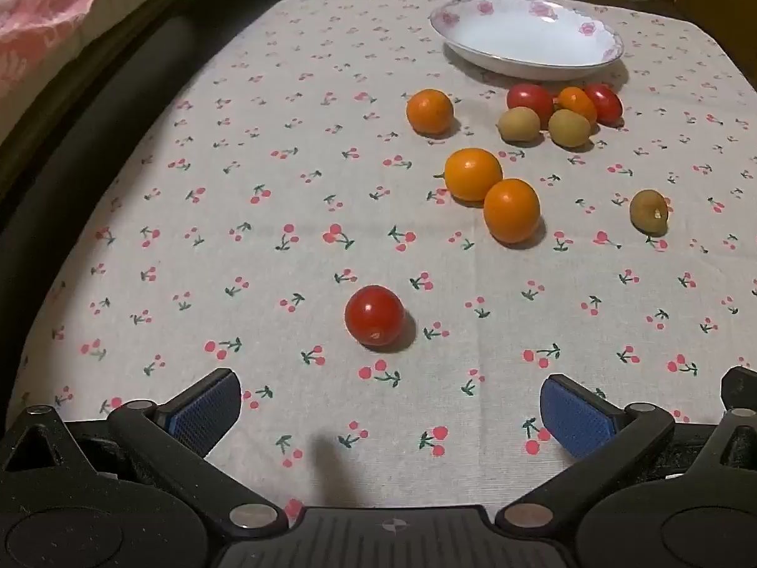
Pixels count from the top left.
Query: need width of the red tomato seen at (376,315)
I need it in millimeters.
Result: 29 millimeters
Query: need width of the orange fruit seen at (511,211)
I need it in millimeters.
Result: 32 millimeters
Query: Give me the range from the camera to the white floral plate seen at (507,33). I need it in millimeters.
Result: 436 millimeters
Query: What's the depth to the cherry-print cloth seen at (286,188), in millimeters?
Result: 303 millimeters
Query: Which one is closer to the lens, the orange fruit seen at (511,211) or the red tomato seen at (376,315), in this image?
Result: The red tomato
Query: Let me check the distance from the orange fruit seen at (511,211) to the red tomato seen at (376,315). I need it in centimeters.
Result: 10 centimeters
